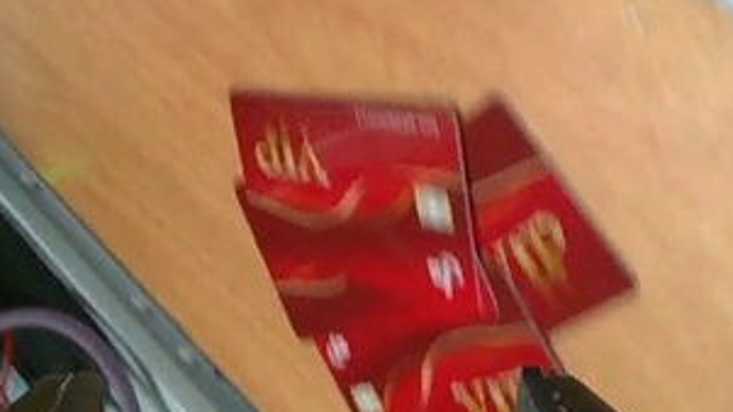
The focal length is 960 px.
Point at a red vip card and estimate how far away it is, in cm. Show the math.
Location: (539, 245)
Edge pixels: (465, 148), (583, 310)
Size in the image = √((583 - 465)² + (310 - 148)²) = 200 px
Actual size ≈ 4.5 cm
Depth = focal length · actual size / size in the image = 960 · 4.5 / 200 = 21.6 cm
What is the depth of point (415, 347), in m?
0.262
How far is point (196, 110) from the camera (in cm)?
30.4
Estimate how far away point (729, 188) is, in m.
0.185
